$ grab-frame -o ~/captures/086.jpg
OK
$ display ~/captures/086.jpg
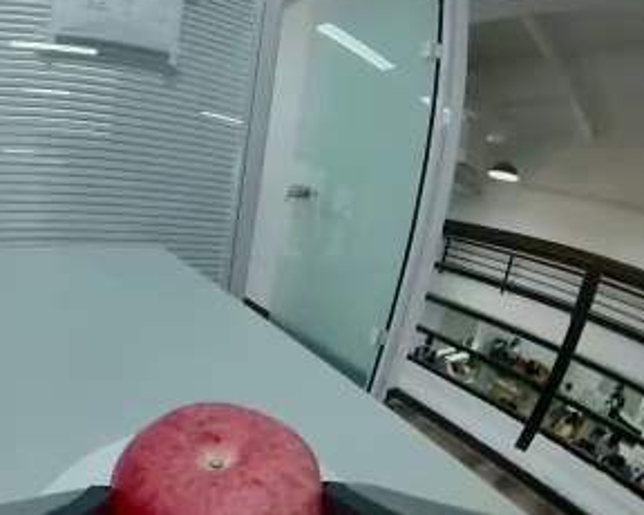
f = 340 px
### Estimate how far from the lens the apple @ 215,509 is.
roughly 6 cm

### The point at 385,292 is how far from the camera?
roughly 175 cm

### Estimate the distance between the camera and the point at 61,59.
roughly 62 cm

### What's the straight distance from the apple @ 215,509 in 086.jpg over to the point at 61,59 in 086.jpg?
roughly 97 cm

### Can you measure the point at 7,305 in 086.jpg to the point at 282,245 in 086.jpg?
roughly 205 cm

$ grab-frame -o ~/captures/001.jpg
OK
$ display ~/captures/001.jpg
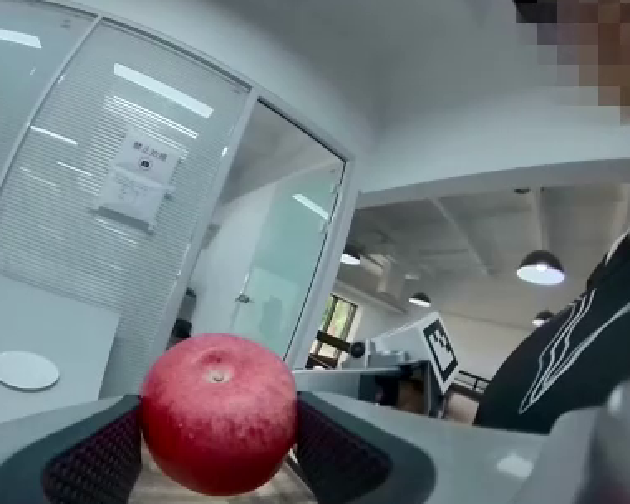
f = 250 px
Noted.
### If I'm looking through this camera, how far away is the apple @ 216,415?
roughly 6 cm

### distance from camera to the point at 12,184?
roughly 64 cm

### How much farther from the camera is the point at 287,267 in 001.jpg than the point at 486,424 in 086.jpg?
53 cm

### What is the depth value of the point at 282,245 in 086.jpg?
roughly 232 cm

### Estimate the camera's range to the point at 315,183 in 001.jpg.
roughly 225 cm

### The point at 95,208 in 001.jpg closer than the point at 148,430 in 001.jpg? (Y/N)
N

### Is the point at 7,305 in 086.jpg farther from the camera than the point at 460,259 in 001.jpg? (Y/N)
N

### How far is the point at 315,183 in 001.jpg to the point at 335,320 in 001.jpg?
roughly 348 cm

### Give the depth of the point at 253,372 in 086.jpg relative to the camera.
roughly 27 cm

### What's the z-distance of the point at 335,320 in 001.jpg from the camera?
roughly 508 cm

